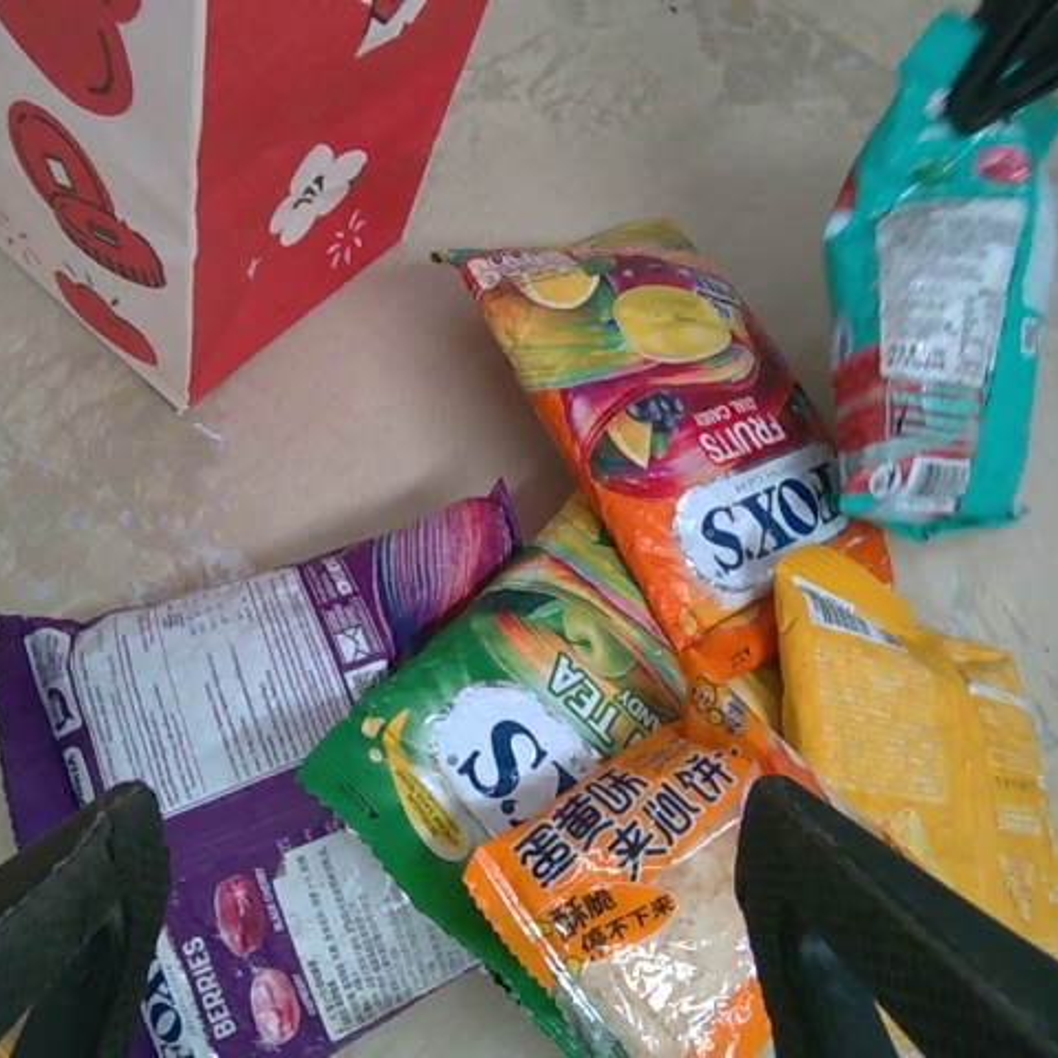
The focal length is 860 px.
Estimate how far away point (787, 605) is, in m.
0.251
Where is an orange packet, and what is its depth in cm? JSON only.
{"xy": [677, 413], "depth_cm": 27.3}
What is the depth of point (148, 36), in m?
0.155
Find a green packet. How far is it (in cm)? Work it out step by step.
Location: (942, 230)
Edge pixels: (826, 261), (1048, 290)
Span in the image = sqrt((1048 - 826)^2 + (290 - 261)^2) = 224 px
Real span ≈ 7.6 cm
Distance = focal length * real span / span in the image = 860 * 7.6 / 224 = 29.2 cm
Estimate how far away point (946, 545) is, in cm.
33.8
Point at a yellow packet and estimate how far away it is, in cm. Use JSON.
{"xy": [907, 717], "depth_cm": 25.2}
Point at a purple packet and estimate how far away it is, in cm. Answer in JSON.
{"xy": [201, 695], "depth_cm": 21.4}
